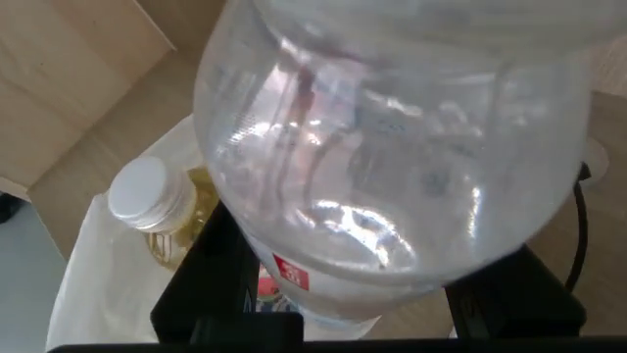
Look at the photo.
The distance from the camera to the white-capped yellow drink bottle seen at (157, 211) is 15.9cm.
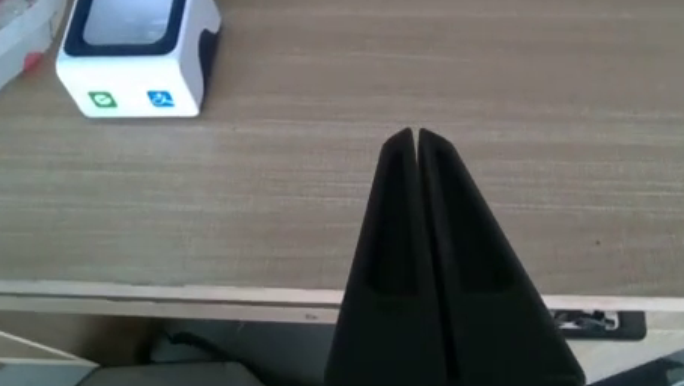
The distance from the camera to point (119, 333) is 98.3cm.
